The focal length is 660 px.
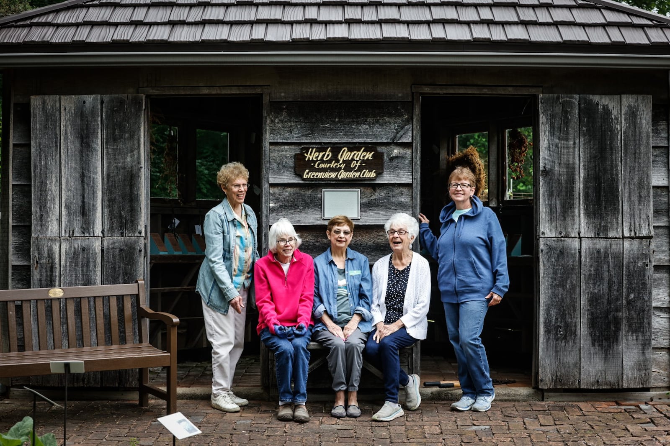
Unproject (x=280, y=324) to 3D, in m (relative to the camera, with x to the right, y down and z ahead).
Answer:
(-0.41, 0.76, 5.01)

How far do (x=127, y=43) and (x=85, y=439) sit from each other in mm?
2861

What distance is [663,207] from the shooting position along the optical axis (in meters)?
5.43

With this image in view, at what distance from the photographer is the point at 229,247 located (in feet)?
17.1

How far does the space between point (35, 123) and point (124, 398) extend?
2.35 m

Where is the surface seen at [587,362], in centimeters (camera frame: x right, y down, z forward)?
(204, 113, 536)

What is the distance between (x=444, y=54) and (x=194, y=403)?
3381 millimetres

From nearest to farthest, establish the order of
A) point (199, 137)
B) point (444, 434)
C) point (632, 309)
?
point (444, 434), point (632, 309), point (199, 137)

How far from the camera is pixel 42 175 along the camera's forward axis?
17.5ft

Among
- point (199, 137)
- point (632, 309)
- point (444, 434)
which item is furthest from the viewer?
point (199, 137)

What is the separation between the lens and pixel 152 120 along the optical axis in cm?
682

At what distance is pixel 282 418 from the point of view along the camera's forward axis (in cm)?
483

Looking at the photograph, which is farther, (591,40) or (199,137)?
(199,137)

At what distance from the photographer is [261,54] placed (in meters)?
5.00

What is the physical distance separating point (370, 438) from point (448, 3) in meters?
3.47

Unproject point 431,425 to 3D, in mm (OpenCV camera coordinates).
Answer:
(691, 1452, 4750)

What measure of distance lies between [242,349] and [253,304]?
363 millimetres

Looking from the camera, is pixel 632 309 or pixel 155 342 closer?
pixel 632 309

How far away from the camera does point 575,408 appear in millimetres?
5172

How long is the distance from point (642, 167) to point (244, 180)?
319 cm

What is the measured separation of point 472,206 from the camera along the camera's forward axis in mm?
5289

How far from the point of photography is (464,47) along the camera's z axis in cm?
502

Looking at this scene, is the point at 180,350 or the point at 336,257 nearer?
the point at 336,257
